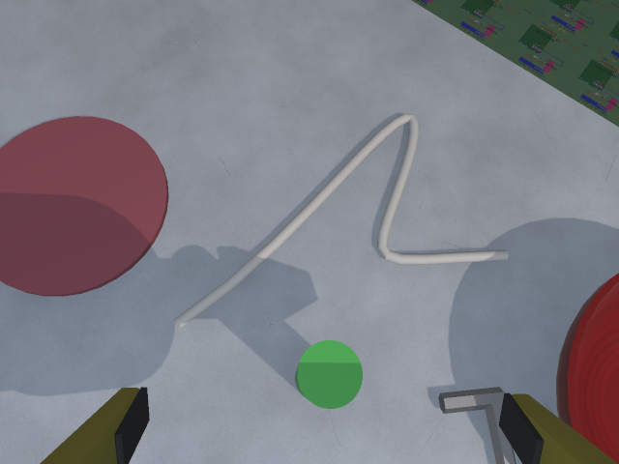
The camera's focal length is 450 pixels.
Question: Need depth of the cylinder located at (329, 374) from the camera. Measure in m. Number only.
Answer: 0.138

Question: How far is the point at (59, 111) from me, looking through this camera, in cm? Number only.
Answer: 25.8

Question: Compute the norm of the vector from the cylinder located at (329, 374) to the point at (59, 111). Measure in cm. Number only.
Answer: 22.4

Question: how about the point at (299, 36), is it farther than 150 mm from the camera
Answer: Yes

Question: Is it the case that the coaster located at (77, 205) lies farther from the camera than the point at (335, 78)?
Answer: No

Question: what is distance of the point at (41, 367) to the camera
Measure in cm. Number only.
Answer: 21.3

